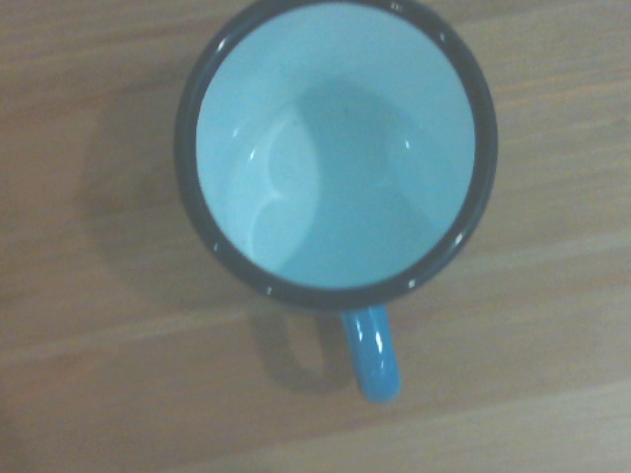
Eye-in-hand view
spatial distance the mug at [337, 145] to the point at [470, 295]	7.4 cm.
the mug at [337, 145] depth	30.2 cm.
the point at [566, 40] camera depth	32.0 cm.
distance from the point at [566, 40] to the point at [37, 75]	20.2 cm.
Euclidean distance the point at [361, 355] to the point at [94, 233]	11.1 cm.
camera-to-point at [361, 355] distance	28.0 cm.
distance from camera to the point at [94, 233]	30.9 cm.
